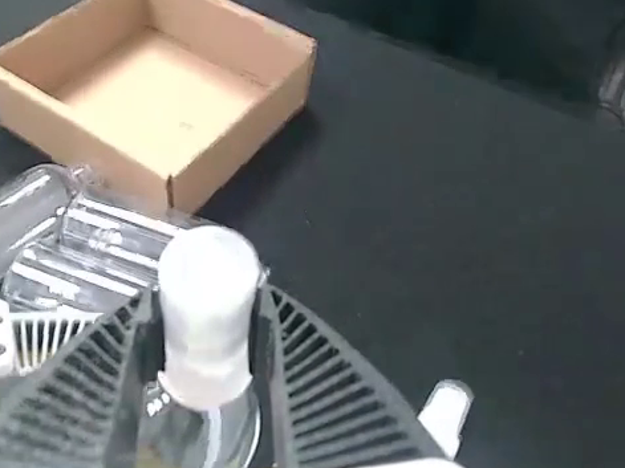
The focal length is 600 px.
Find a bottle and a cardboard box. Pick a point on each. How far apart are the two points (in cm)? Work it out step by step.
Bottle: pixel (211, 306), depth ~ 11.7 cm
Cardboard box: pixel (155, 84), depth ~ 42.2 cm
Difference in the image plane ~ 11.4 cm
Depth difference = 42.2 - 11.7 = 30.5 cm
Distance = sqrt(difference in the image plane**2 + depth difference**2) = sqrt(11.4**2 + 30.5**2) = 32.6 cm
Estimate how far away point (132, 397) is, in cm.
10.3
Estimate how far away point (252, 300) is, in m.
0.122
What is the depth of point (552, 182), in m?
0.378
